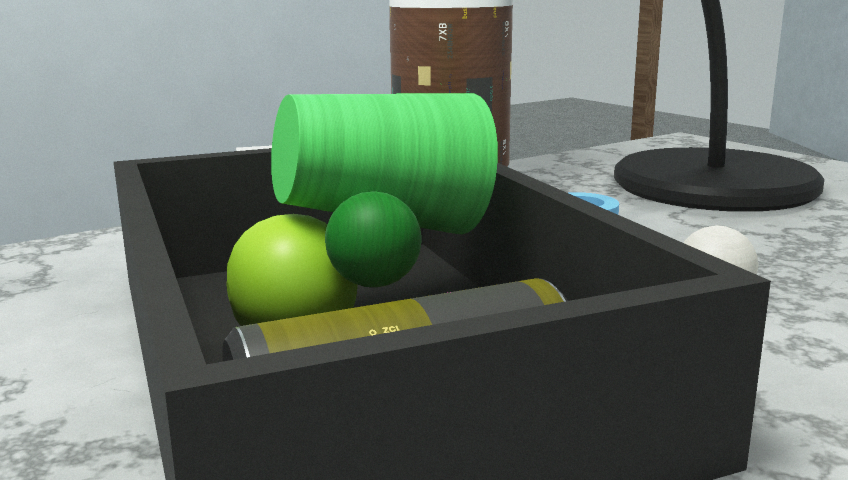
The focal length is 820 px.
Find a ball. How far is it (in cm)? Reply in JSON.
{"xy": [373, 239], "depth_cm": 34.5}
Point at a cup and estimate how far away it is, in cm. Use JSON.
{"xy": [388, 153], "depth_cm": 36.9}
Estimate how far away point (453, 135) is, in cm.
38.0
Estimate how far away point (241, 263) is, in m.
0.371
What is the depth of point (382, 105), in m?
0.378
